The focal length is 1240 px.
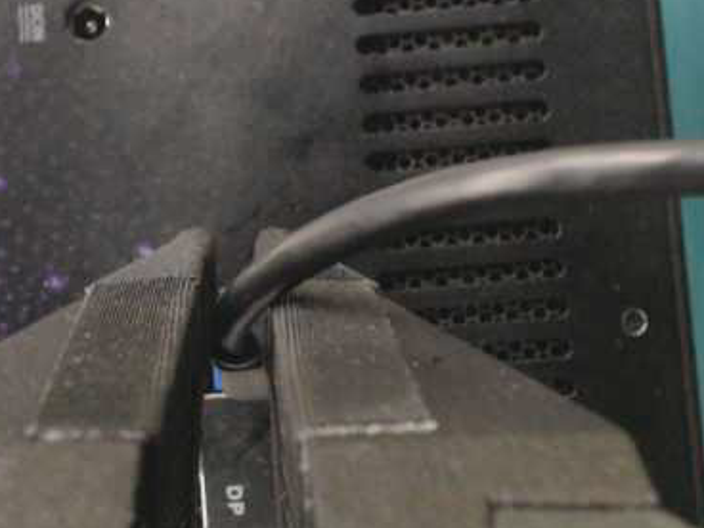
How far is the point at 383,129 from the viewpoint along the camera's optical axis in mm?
200

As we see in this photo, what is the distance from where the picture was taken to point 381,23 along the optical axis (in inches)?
7.76

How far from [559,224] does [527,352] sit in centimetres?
2.1

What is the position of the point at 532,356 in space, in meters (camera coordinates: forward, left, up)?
(0.199, -0.028, -0.015)

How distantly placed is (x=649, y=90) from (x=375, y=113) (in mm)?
43

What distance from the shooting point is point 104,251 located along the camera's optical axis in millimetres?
194

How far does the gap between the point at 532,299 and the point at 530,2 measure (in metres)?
0.047

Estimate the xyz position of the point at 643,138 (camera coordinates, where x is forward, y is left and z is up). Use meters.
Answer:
(0.200, -0.046, 0.020)

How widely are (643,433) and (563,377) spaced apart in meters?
0.015

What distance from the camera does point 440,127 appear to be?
0.201 metres

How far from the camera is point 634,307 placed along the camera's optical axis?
0.198m

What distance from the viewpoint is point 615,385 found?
0.198 metres

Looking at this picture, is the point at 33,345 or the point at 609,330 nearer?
the point at 33,345

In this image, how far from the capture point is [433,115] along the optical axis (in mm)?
200

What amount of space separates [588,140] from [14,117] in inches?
3.57

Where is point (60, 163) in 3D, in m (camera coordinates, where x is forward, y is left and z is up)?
(0.194, 0.046, 0.016)

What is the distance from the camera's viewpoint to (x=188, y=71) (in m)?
0.195

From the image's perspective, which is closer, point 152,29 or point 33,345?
point 33,345

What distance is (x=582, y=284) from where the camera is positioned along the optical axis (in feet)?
0.649

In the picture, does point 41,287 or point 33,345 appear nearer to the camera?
point 33,345
